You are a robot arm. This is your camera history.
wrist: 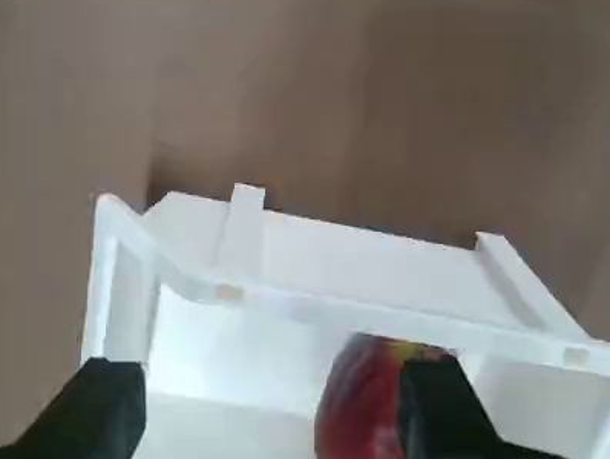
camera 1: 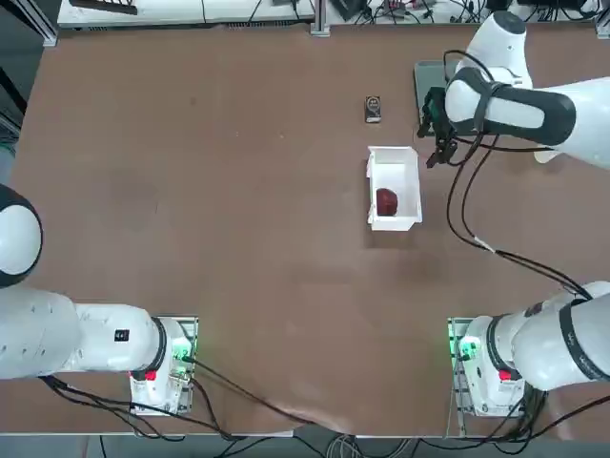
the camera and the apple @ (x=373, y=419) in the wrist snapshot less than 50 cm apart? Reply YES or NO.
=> YES
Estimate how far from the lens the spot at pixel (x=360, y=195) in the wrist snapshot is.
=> approximately 31.8 cm
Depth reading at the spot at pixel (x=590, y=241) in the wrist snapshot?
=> approximately 33.3 cm
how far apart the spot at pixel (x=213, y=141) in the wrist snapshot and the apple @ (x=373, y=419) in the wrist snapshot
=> approximately 15.9 cm
